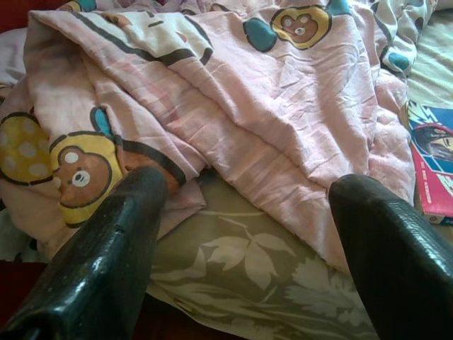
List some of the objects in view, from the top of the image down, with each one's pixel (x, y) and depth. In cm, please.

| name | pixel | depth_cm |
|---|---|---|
| pink cartoon blanket | [285, 100] | 34.2 |
| red and blue book | [431, 128] | 32.9 |

